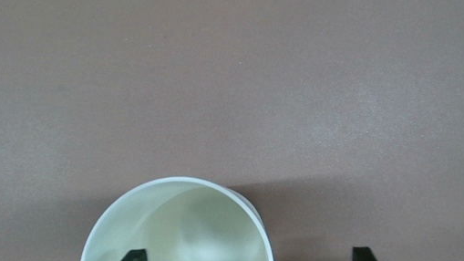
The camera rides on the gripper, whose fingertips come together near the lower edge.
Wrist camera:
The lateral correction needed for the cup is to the left.
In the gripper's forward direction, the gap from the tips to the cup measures 47 millimeters.
